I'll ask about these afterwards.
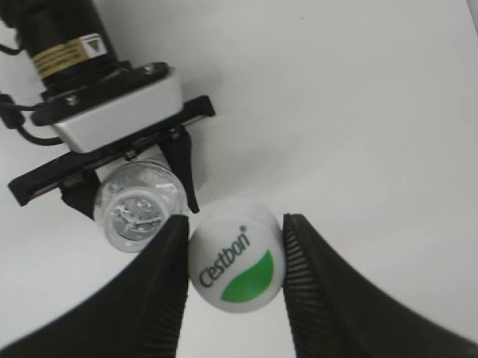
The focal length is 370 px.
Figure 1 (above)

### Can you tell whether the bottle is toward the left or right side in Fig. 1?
Left

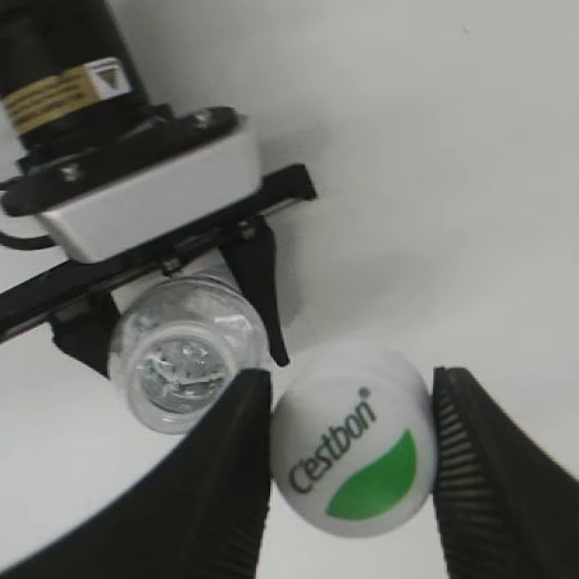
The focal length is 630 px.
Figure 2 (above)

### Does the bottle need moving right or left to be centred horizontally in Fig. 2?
Right

